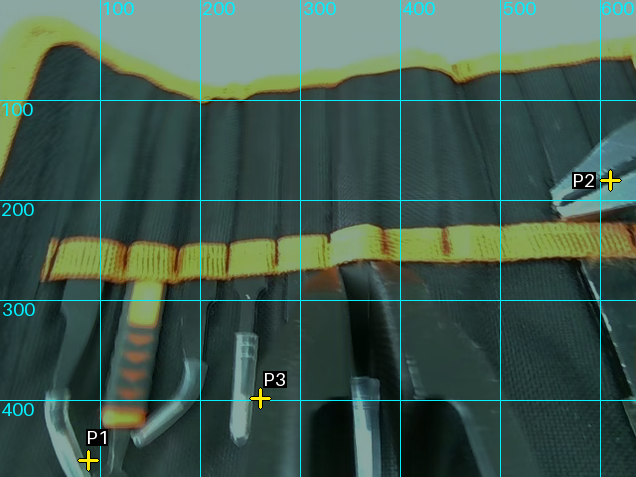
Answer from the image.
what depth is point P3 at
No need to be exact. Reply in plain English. The depth is 61 mm.
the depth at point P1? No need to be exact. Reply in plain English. Point P1 sits about 89 mm away.
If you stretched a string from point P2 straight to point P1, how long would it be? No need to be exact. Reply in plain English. ~141 mm
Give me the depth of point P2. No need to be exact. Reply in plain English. It's about 95 mm away.
